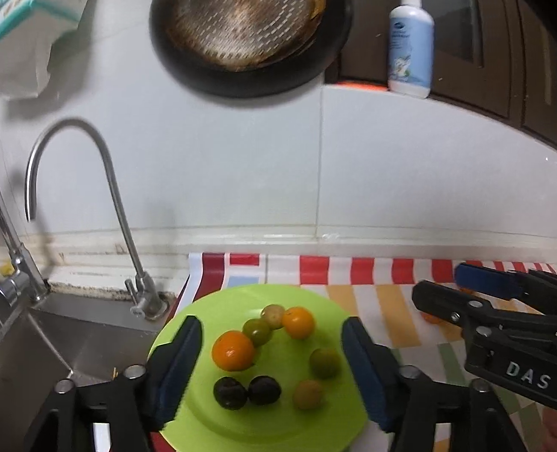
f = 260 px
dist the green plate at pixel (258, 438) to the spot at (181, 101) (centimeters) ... 35.9
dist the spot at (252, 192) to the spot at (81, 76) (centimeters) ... 31.2
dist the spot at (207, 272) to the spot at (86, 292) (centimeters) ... 21.5
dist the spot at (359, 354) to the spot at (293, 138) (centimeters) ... 26.6
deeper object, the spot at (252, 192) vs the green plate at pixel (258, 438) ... spot at (252, 192)
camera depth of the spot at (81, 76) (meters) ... 0.247
